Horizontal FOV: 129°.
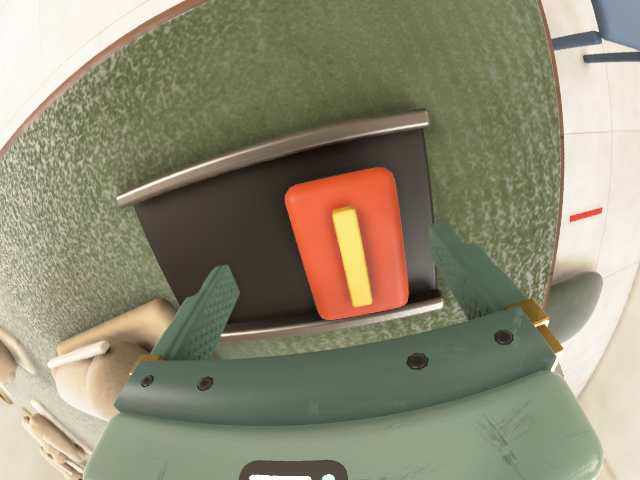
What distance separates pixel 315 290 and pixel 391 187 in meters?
0.07

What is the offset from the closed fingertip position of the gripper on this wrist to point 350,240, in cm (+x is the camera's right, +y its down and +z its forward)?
(1.1, -1.1, -0.7)

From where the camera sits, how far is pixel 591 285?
0.88 meters

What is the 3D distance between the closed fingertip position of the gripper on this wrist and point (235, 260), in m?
0.08

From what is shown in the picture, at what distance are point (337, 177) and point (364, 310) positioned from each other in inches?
3.25

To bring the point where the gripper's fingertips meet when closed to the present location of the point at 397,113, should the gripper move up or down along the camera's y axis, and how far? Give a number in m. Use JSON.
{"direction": "up", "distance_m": 0.082}

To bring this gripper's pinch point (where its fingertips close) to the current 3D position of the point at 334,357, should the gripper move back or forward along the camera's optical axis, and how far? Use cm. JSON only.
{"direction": "back", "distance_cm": 9.1}

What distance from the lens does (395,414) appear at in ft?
0.15

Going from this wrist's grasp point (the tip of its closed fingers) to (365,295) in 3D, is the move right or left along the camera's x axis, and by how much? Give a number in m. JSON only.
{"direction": "right", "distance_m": 0.021}

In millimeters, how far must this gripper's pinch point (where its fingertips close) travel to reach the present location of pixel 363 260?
19

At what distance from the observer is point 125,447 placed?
4.2 centimetres

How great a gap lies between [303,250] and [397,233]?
52 millimetres

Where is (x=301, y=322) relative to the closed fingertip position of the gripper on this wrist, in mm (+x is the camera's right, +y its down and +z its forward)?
(-18, 51, 57)

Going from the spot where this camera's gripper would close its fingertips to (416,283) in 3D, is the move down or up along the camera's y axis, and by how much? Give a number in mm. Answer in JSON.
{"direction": "down", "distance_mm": 21}

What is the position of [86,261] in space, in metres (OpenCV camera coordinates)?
(-0.231, 0.021, 0.215)

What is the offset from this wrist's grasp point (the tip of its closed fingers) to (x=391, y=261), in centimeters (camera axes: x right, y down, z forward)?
(3.6, 0.1, 0.4)

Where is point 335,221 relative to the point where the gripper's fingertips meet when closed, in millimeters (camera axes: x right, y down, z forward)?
(3, -21, -11)

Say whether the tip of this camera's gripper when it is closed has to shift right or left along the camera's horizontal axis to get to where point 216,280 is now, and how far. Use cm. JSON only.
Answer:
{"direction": "left", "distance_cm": 5.8}

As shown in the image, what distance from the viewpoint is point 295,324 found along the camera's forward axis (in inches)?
8.23

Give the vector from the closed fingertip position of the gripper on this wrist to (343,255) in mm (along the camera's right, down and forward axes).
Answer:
(8, -3, -3)
